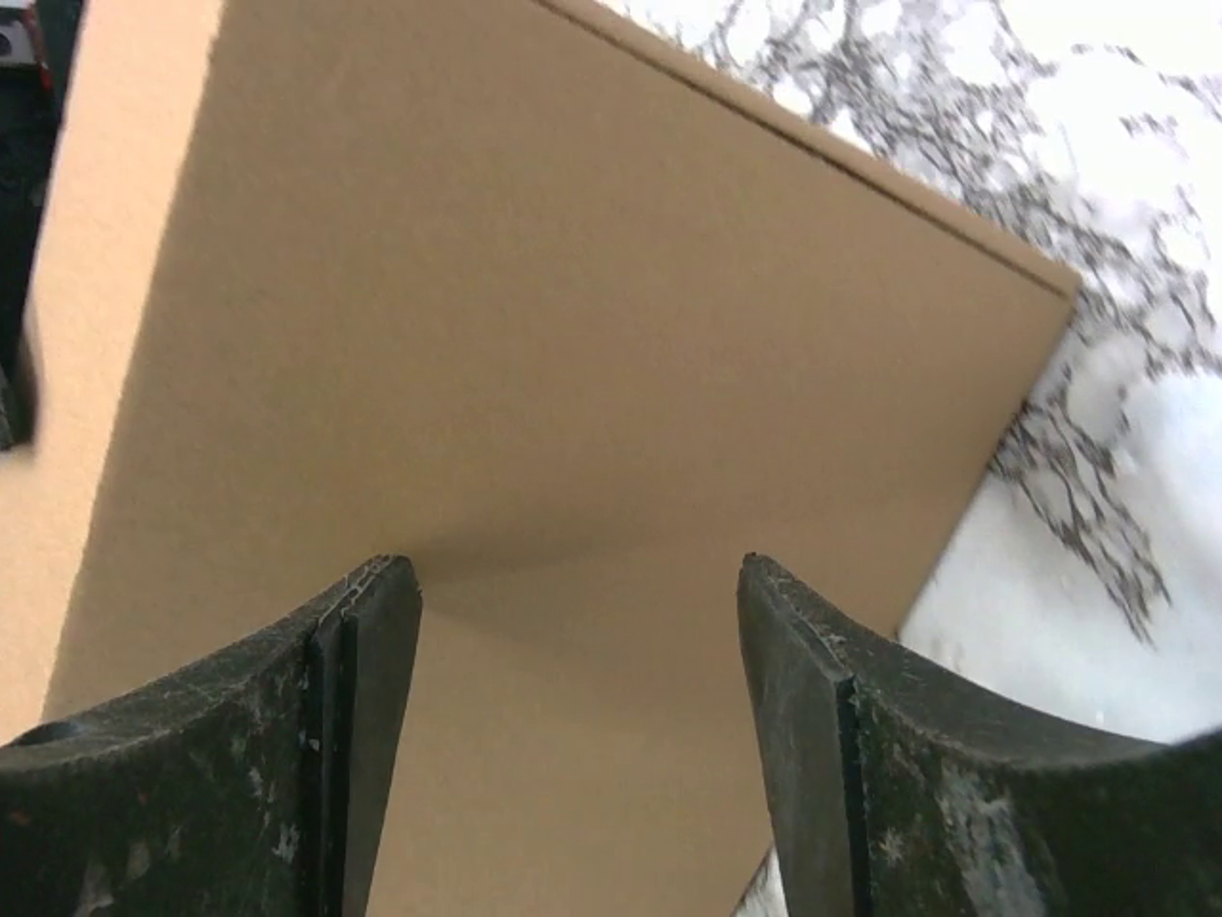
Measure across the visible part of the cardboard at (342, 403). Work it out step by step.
True size ≈ 20.6 cm
Endpoints: (36, 283), (895, 622)
Apparent size = sqrt((895 - 36)^2 + (622 - 283)^2) = 923 px
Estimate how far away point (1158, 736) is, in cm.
16.7
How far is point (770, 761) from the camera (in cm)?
11.9
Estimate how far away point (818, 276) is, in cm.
16.0
